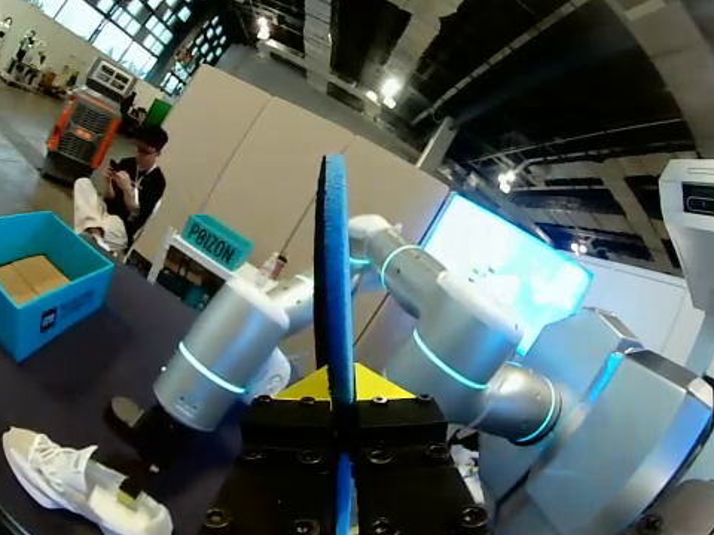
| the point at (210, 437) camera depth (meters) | 0.558 |
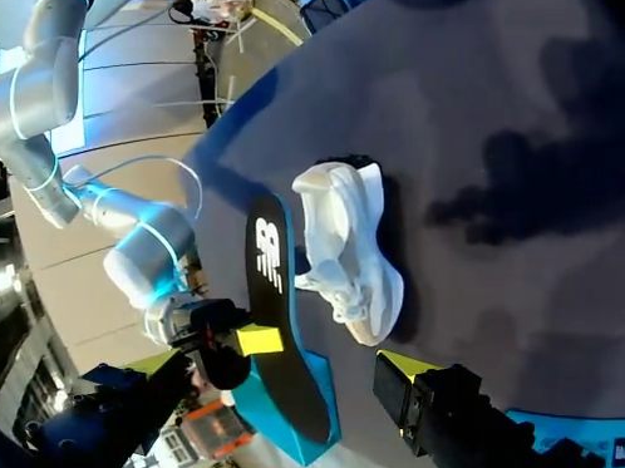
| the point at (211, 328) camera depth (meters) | 0.255 |
